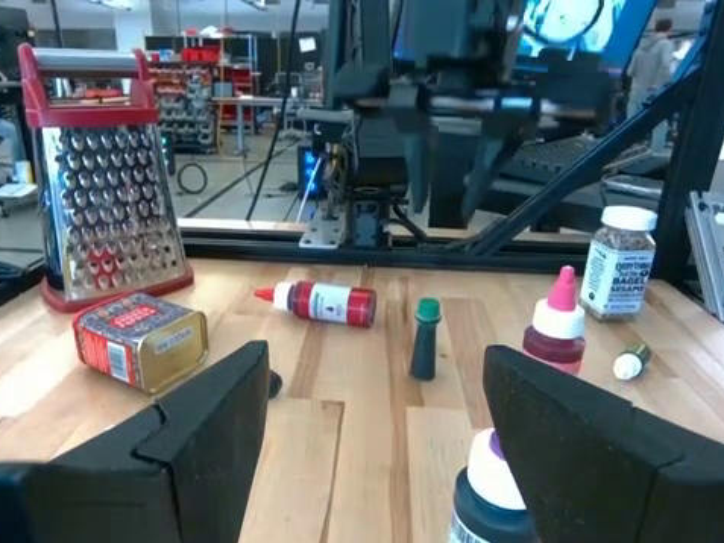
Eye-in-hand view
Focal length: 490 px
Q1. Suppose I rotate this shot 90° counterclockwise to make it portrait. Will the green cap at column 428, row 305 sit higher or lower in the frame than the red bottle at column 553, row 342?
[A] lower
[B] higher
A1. A

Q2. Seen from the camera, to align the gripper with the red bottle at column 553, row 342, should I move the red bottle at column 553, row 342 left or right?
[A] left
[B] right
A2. A

